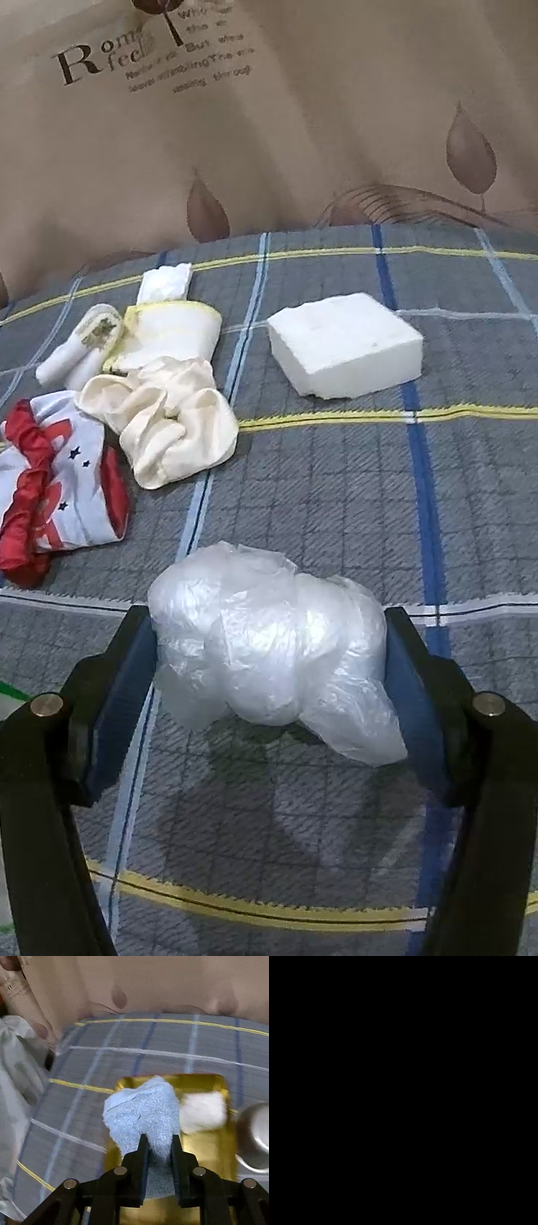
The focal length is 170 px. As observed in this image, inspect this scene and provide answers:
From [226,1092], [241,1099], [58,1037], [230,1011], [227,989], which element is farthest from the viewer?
[58,1037]

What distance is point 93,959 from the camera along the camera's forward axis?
310mm

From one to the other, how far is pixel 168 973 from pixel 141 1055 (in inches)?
8.05

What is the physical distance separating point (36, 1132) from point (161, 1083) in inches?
12.44

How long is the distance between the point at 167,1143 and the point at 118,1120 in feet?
0.148

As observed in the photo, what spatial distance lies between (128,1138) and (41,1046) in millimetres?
798

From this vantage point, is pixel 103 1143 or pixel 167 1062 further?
pixel 167 1062

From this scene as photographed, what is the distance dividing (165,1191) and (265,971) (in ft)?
1.402

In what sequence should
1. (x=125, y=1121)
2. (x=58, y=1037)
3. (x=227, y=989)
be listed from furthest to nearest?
(x=58, y=1037)
(x=227, y=989)
(x=125, y=1121)

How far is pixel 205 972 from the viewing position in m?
0.268

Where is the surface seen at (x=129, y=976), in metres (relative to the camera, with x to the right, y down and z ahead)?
(-0.024, -0.280, 0.338)

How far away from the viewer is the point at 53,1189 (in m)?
0.245

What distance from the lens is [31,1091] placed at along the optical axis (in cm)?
70.9

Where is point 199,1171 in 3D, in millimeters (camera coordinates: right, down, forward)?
(32, 41, 71)

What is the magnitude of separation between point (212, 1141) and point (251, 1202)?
20.1 centimetres

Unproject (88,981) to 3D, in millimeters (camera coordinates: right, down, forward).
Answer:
(-143, -306, 382)

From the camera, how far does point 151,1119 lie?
13.0 cm

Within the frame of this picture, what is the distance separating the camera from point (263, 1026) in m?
0.300

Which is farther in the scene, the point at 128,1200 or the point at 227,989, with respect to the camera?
the point at 227,989

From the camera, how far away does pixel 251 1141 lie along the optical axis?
182mm

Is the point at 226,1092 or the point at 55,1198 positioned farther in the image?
the point at 226,1092

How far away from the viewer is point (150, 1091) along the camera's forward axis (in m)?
0.143

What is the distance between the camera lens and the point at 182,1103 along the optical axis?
0.724 ft
